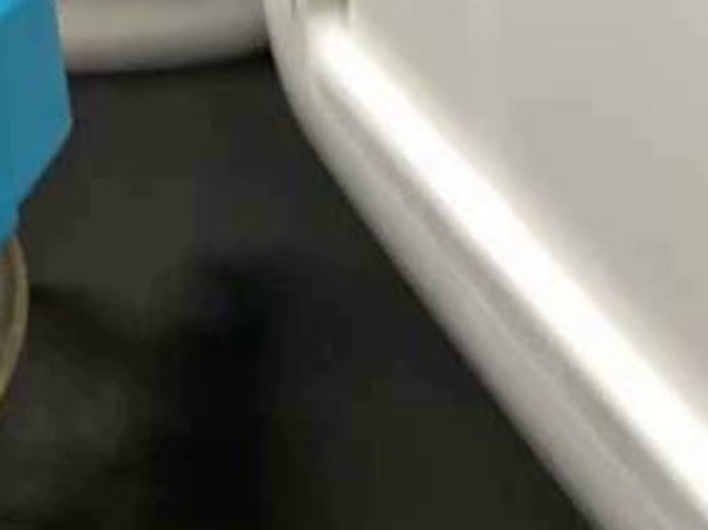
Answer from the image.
Input: What distance is the surface at [661, 69] from the camera at? Tell me briefly.
Output: The estimated depth of the surface at [661, 69] from the camera is 15.1 cm.
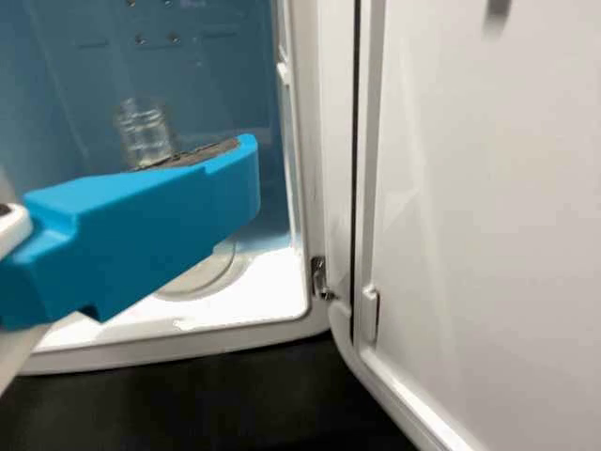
Input: What distance is the surface at [499, 386] from the camera at? Tell me briefly.
Output: The estimated depth of the surface at [499, 386] from the camera is 16.8 cm.
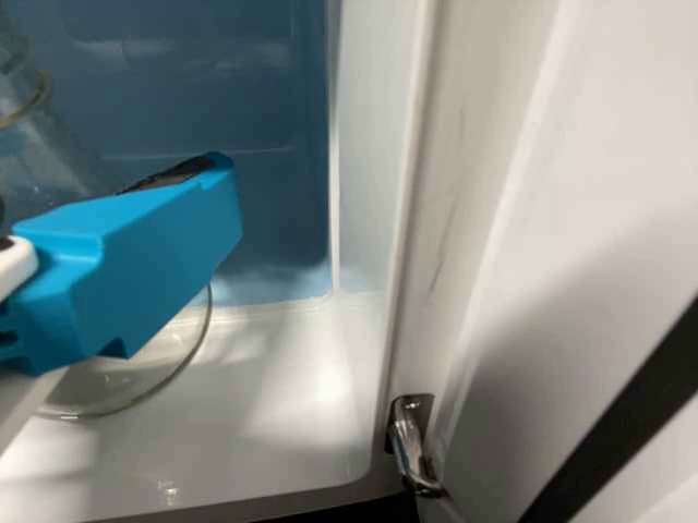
Input: What distance is the surface at [586, 186] from the camera at? Tell me briefly.
Output: The estimated depth of the surface at [586, 186] from the camera is 6.2 cm.
